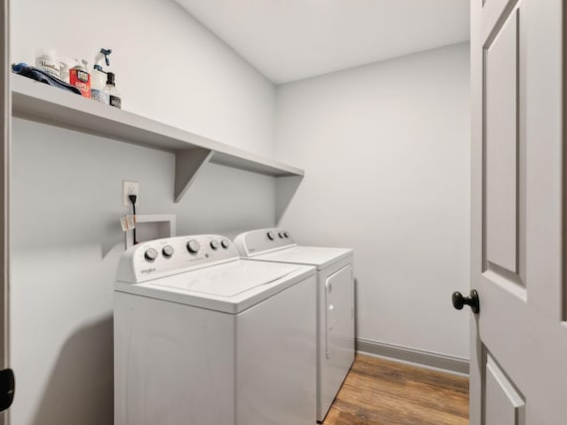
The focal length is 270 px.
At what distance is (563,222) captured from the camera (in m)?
0.40

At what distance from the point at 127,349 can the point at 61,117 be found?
3.04ft

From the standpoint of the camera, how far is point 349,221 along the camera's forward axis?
91.4 inches

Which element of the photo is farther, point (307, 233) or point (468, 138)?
point (307, 233)

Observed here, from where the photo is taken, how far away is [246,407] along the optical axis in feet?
2.94

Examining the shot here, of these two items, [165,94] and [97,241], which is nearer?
[97,241]

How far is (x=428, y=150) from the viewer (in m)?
2.04

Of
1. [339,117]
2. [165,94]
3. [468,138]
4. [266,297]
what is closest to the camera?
[266,297]

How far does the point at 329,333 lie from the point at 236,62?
208 cm

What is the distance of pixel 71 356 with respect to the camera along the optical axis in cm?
115

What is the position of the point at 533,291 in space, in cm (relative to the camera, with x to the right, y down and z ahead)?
(45, 14, 47)

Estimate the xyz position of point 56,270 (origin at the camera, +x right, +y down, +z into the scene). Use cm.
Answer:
(-89, 23, 110)

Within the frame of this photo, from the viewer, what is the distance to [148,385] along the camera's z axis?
1.05m

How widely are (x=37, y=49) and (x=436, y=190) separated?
2.33 m

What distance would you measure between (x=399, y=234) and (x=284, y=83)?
1.77 metres

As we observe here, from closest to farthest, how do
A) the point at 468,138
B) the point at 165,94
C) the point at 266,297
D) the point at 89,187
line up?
the point at 266,297 < the point at 89,187 < the point at 165,94 < the point at 468,138

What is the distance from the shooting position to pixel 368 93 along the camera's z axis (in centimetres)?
226

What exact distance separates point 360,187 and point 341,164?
266 mm

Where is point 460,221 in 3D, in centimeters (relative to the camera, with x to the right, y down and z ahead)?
(130, 7, 193)

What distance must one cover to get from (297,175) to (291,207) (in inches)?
12.1

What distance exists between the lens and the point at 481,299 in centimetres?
73

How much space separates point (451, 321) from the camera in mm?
1947

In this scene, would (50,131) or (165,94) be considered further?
(165,94)
